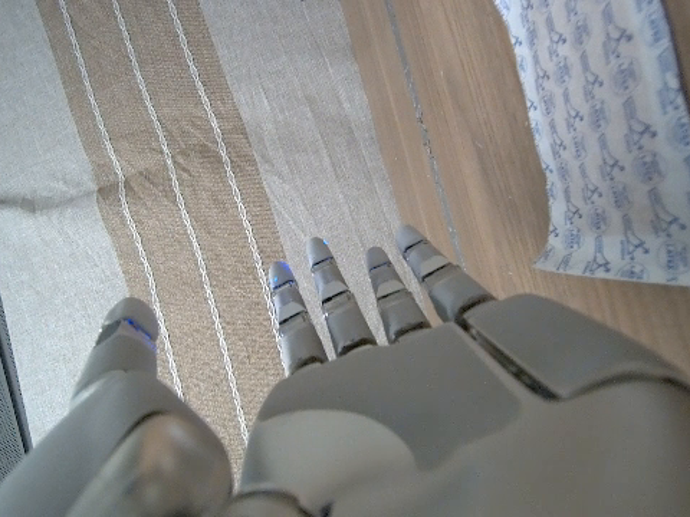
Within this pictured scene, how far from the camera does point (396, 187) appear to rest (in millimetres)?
551

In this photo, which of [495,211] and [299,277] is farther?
[299,277]

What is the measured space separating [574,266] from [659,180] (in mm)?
45

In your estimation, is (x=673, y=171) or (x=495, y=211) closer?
(x=673, y=171)

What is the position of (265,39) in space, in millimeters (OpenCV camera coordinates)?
(-153, -380, 603)

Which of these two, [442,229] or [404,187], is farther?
[404,187]

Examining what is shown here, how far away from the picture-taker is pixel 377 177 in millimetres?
594

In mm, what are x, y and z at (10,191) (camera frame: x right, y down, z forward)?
(-697, -128, 608)

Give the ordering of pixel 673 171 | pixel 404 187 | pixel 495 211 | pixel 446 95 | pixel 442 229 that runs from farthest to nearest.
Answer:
pixel 404 187
pixel 442 229
pixel 446 95
pixel 495 211
pixel 673 171

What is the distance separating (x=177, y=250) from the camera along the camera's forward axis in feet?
1.941

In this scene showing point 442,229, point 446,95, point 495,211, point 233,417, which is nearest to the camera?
point 495,211

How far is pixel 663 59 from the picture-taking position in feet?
0.333

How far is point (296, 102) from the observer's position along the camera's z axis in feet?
1.969

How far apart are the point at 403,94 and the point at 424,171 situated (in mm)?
83

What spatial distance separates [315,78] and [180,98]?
0.873 feet

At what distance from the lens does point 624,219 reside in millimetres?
127

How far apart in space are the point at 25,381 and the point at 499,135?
892 millimetres

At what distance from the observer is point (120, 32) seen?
0.611m

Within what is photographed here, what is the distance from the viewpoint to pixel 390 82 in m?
0.407

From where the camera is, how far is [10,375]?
1075 millimetres

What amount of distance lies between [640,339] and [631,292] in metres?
0.019

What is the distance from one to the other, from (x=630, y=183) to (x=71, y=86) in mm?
872

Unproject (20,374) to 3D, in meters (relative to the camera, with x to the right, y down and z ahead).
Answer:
(-0.664, 0.217, 0.592)
